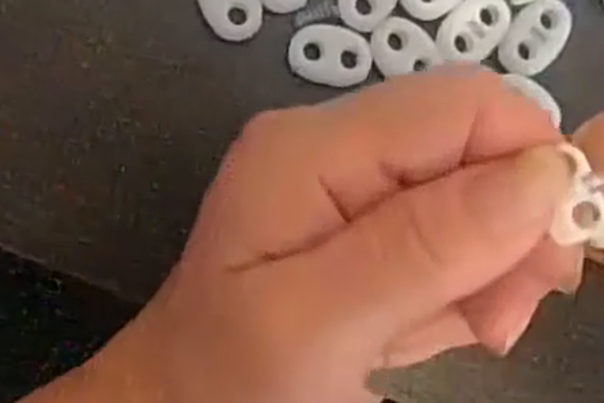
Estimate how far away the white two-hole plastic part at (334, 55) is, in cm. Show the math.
Edge pixels: (287, 55), (371, 56)
True size ≈ 2.3 cm
Size in the image = √((371 - 287)² + (56 - 55)²) = 84 px
Focal length ≈ 880 px
Distance = focal length × true size / size in the image = 880 × 2.3 / 84 = 24.1 cm
